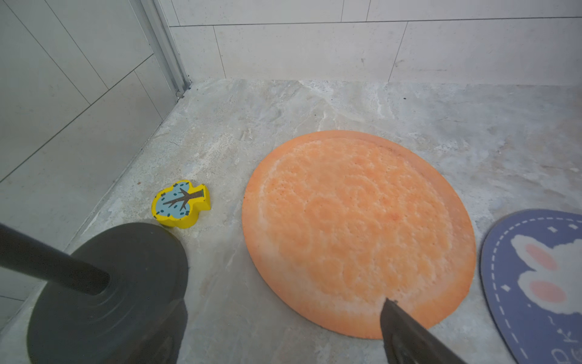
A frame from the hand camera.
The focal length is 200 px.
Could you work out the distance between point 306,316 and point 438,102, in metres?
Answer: 0.318
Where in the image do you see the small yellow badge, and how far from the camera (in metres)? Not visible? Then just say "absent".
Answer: 179,205, 0.197 m
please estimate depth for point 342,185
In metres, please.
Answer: 0.209
